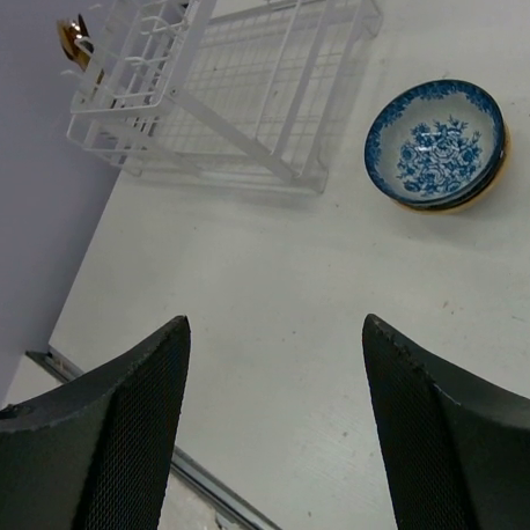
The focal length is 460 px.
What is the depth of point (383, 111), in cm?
42.5
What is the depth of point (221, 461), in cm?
51.9
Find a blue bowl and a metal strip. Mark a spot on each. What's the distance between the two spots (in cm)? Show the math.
Blue bowl: at (435, 141), depth ≈ 43.8 cm
Metal strip: at (229, 503), depth ≈ 49.3 cm
Gap in the image plane ≈ 43.2 cm
Depth gap = 49.3 − 43.8 = 5.5 cm
Distance = √(gap in the image plane² + depth gap²) = √(43.2² + 5.5²) = 43.5 cm
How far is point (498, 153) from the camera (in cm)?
36.6
